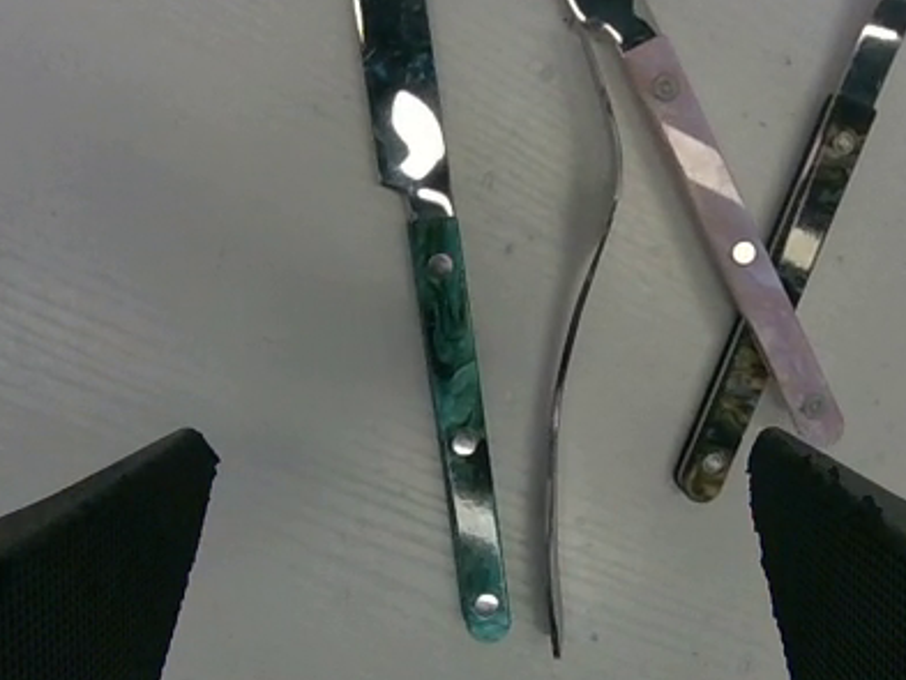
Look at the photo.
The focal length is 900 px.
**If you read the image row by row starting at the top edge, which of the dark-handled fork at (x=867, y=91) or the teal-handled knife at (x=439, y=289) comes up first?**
the dark-handled fork

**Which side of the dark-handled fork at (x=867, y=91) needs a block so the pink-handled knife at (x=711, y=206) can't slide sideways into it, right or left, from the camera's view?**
left

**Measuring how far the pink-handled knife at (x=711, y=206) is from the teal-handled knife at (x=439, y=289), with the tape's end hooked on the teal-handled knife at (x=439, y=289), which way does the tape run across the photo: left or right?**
right

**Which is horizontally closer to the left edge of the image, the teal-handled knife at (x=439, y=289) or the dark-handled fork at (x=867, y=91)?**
the teal-handled knife

